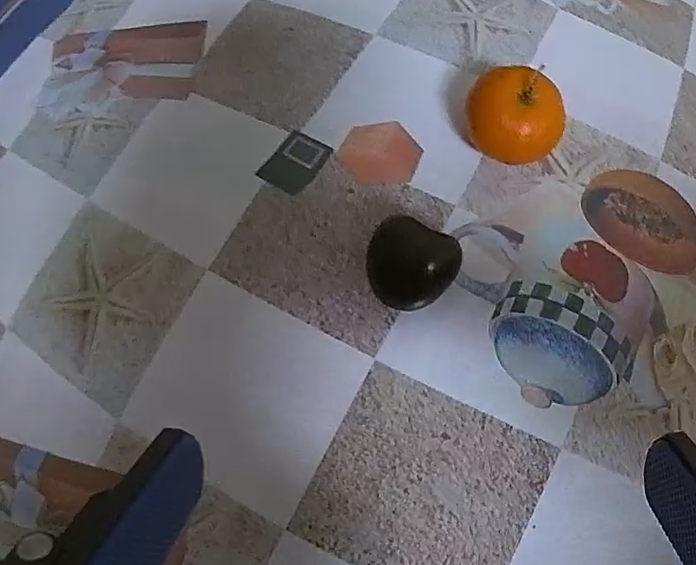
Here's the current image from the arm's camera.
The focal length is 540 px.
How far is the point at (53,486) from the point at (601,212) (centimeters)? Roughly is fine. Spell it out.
Twenty-two centimetres.
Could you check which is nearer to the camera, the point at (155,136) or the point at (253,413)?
The point at (253,413).
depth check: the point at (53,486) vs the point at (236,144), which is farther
The point at (236,144).
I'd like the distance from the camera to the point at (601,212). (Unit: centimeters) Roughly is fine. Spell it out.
Eighteen centimetres.
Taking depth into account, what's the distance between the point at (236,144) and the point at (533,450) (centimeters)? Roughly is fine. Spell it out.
Sixteen centimetres.
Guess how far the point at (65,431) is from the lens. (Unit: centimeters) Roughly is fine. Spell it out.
Seventeen centimetres.
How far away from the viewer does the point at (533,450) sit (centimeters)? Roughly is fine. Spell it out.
Sixteen centimetres.
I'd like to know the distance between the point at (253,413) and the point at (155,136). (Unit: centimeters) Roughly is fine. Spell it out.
Twelve centimetres.
